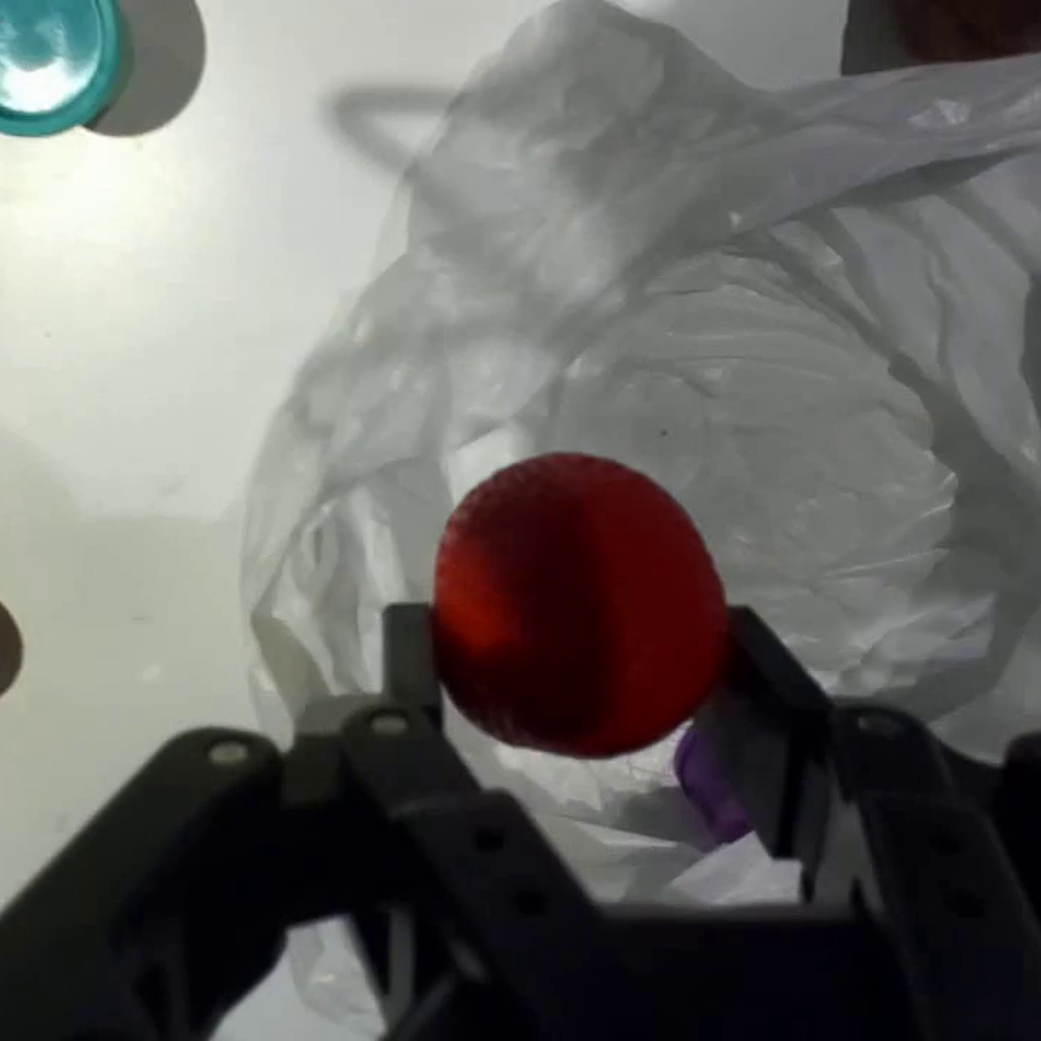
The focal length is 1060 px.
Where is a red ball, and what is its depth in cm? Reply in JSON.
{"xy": [577, 587], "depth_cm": 14.4}
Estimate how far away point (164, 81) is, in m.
0.318
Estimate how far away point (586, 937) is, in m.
0.084
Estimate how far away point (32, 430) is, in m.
0.354
